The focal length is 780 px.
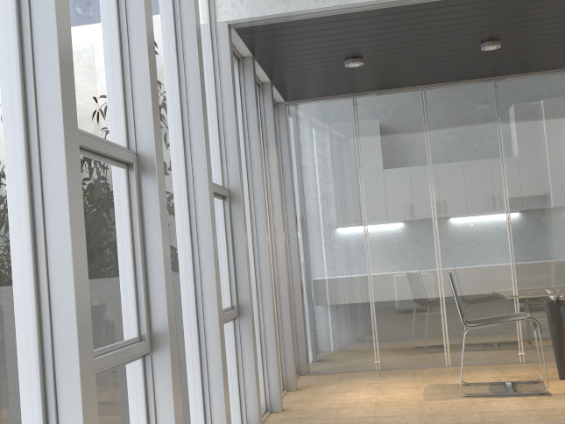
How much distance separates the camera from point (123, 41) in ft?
10.5

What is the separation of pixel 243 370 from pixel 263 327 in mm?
923

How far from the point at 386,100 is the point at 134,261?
4.97 meters

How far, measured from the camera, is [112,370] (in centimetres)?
277

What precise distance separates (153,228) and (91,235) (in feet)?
1.56

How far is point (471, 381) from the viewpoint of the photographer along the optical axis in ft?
21.4

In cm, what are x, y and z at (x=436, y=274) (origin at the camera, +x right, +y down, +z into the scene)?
(148, 60, 751)

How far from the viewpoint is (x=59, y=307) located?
224 cm

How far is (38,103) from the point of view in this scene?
228 centimetres

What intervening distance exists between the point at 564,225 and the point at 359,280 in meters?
1.97

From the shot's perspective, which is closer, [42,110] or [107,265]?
[42,110]

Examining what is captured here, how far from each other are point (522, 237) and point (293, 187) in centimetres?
224

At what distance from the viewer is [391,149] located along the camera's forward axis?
7.61m

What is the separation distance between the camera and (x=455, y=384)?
644 centimetres

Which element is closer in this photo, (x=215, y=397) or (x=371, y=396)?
(x=215, y=397)

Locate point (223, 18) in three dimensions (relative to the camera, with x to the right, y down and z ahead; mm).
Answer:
(-383, -1254, 5060)

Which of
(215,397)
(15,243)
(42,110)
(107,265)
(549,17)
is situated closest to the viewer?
(15,243)

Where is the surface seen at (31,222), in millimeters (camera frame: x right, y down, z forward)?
(-735, 29, 2250)

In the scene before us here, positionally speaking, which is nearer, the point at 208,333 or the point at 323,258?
the point at 208,333

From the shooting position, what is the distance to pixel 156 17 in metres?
3.81

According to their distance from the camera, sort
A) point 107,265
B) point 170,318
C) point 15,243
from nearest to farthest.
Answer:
point 15,243, point 107,265, point 170,318

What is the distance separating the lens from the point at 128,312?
9.88 ft

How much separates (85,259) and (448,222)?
562 cm
